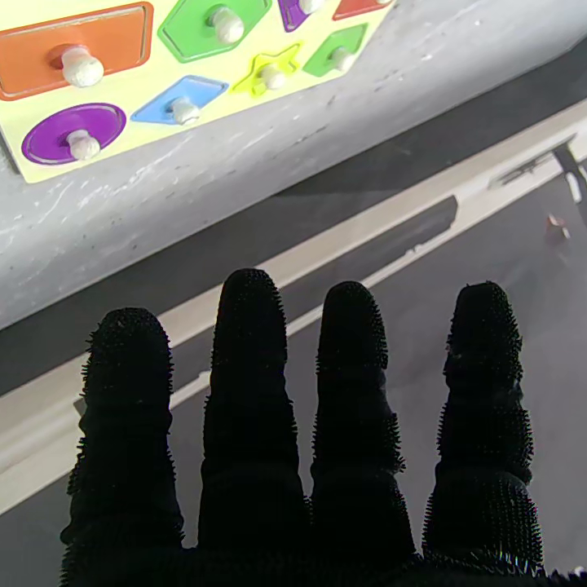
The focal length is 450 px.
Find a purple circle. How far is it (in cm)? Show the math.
Location: (99, 119)
Endpoints: (24, 154), (123, 112)
Span in pixels = √((123 - 24)² + (154 - 112)²) = 108 px
Actual span ≈ 4.8 cm
Distance from the camera = focal length × actual span / span in pixels = 450 × 4.8 / 108 = 20.0 cm
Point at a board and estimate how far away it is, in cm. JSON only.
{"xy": [128, 68], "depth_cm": 18.9}
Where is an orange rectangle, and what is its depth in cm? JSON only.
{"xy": [19, 51], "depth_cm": 15.0}
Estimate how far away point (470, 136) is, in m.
0.731
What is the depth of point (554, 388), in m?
0.766
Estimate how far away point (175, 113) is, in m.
0.238
